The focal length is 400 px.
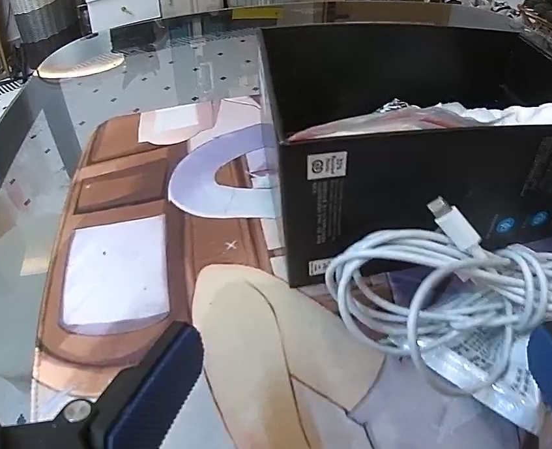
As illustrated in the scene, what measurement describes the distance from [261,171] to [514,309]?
15.5cm

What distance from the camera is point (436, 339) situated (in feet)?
0.448

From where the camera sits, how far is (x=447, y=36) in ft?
0.683

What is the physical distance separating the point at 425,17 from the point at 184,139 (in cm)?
43.6

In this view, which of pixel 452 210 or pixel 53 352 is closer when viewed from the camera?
pixel 452 210

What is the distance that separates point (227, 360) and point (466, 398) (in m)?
0.094

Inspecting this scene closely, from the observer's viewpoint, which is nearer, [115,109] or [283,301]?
[283,301]

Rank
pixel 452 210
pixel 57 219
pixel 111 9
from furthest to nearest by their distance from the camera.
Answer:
pixel 111 9, pixel 57 219, pixel 452 210

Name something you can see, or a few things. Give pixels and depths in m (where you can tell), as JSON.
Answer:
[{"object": "open black box", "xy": [446, 140], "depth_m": 0.123}, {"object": "printed mat", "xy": [121, 271], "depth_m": 0.185}, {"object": "coiled white cable", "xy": [466, 292]}]

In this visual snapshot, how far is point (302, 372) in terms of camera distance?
0.478 ft

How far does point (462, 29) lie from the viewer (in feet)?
0.674

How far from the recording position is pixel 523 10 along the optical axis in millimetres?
1351

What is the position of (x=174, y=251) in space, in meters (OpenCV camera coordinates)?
(-0.050, 0.013, 0.192)

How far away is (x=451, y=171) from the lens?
0.433 feet

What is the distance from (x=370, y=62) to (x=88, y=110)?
0.242m

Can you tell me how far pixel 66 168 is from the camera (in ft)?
0.829

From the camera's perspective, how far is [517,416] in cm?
10.8

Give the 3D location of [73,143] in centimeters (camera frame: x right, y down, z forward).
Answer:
(-15.7, -5.8, 27.4)
